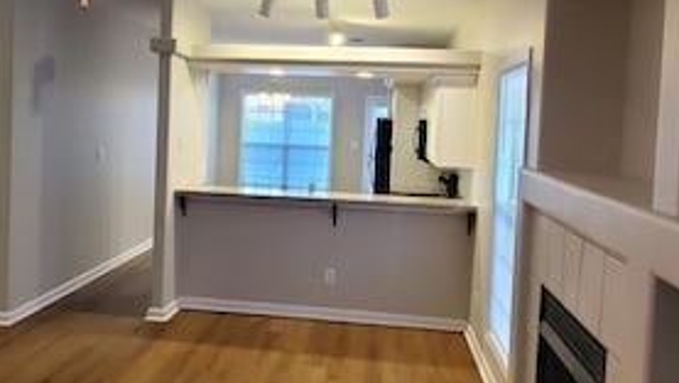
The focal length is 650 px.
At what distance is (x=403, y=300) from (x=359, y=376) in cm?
114

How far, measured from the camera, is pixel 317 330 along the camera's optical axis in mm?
4824

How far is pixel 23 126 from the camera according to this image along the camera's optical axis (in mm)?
4463

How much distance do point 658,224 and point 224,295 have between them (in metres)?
3.98

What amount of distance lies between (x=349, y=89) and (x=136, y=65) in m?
3.88

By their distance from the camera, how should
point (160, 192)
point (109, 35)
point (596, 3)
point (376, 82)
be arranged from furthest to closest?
point (376, 82), point (109, 35), point (160, 192), point (596, 3)

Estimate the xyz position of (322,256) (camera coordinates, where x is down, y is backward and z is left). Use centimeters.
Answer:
(49, -506, 15)

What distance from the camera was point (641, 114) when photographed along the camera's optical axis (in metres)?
2.52

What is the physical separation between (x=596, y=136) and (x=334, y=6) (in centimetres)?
308

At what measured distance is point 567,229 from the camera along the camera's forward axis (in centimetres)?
242

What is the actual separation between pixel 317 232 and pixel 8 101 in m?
2.42

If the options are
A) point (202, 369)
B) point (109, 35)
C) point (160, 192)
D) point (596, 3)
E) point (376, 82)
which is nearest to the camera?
point (596, 3)

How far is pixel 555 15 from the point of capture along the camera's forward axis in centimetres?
268

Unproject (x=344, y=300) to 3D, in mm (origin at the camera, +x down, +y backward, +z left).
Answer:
(823, -5079, -16)

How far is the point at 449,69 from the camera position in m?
4.68

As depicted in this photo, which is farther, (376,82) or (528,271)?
(376,82)

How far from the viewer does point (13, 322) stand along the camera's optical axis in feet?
14.8

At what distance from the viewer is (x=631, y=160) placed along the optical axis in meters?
2.61

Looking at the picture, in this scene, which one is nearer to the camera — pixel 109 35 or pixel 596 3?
pixel 596 3

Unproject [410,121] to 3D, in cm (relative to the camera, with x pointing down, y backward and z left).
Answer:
(-89, -817, -85)

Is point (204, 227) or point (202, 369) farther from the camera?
point (204, 227)

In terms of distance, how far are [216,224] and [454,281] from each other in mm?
1856

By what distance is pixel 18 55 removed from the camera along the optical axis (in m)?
4.34
